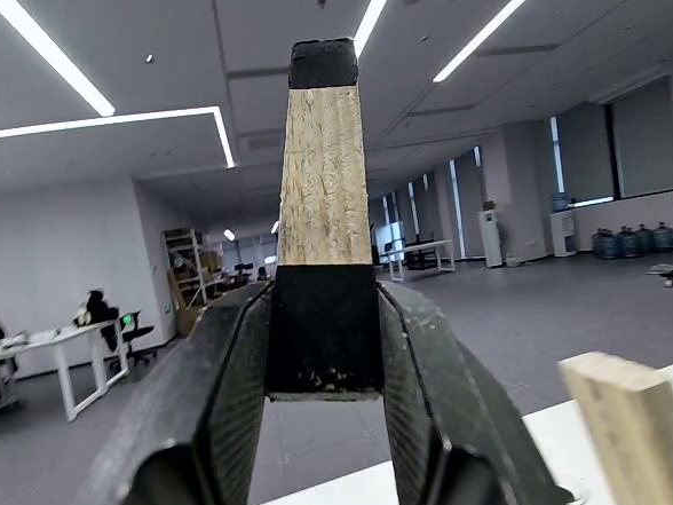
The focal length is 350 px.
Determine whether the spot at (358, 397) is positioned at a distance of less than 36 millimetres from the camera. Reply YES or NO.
NO
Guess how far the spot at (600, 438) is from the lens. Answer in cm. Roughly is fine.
Approximately 15 centimetres
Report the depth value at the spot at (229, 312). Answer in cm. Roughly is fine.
Approximately 7 centimetres
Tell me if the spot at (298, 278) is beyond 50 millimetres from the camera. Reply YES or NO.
YES
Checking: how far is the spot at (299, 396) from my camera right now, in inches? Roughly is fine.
Approximately 3 inches
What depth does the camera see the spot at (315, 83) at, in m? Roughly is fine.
Approximately 0.14 metres
